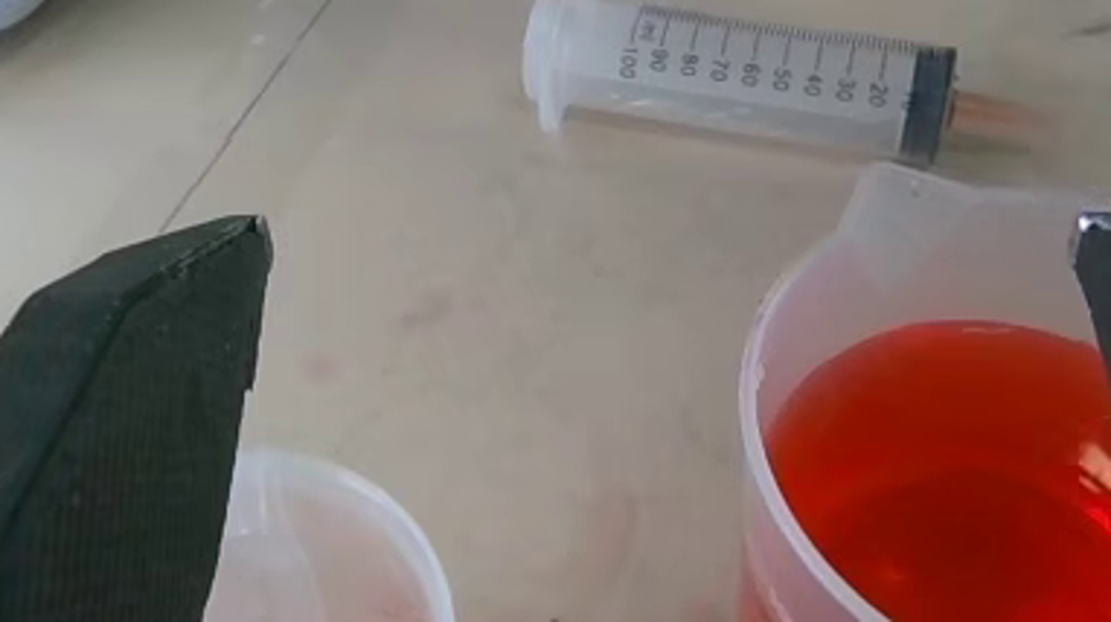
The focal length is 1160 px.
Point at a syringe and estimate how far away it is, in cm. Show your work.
Pixel: (853, 91)
Endpoints: (524, 48), (952, 86)
Apparent size = √((952 - 524)² + (86 - 48)²) = 430 px
Actual size ≈ 13.4 cm
Distance from the camera = focal length × actual size / apparent size = 1160 × 13.4 / 430 = 36.1 cm
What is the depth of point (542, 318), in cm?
32.3
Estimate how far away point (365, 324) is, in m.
0.325
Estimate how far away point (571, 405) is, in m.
0.301
